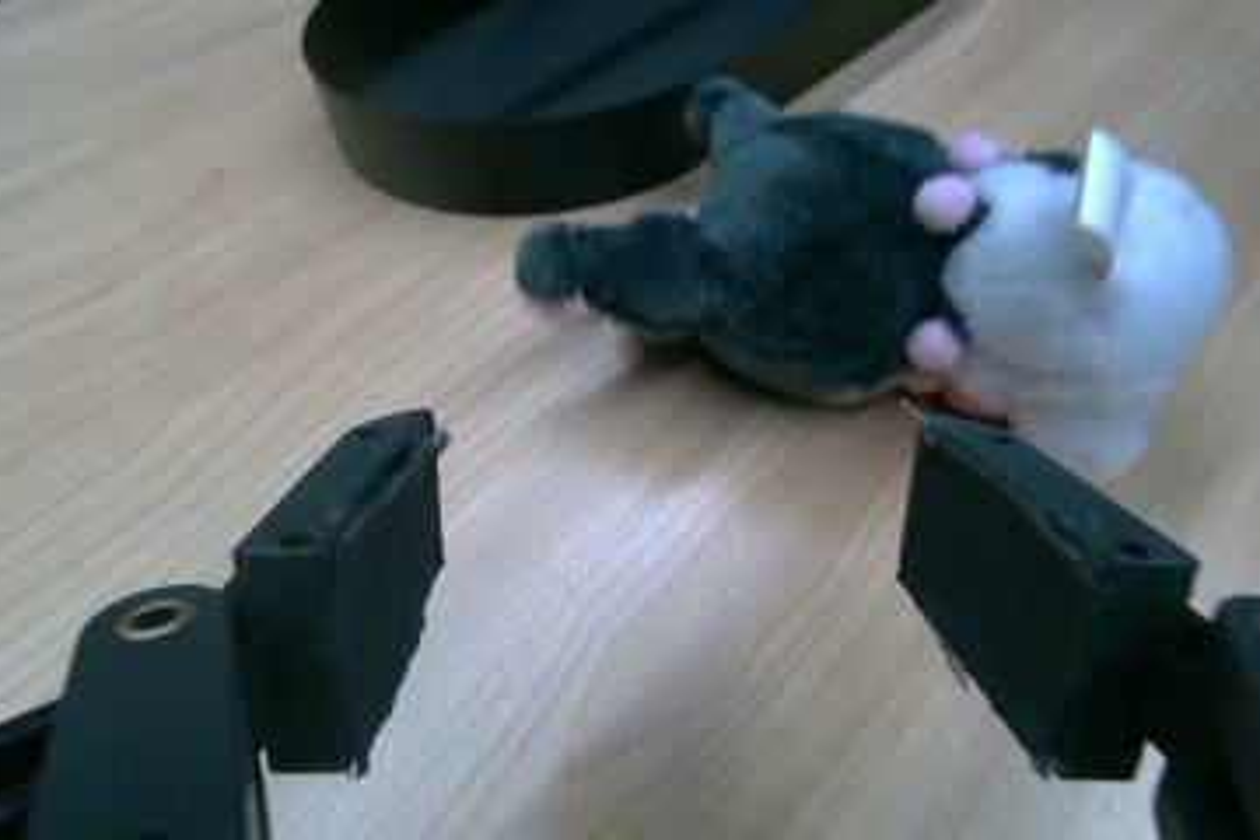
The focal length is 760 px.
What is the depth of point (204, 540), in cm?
16.3
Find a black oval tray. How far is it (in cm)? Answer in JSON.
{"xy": [505, 99], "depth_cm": 26.4}
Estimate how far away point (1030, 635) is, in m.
0.07
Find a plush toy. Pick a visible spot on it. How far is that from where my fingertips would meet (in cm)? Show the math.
Where the fingertips would meet: at (667, 470), depth ≈ 11.4 cm
Plush toy: at (887, 260), depth ≈ 14.2 cm
Ahead = object depth − fingertip depth = 14.2 − 11.4 = 2.8 cm
Right of the fingertips ≈ 4.4 cm
Down from the fingertips ≈ -3.7 cm
Straight-line distance = √(ahead² + right² + down²) = √(2.8² + 4.4² + (-3.7)²) = 6.4 cm
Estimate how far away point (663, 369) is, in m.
0.18
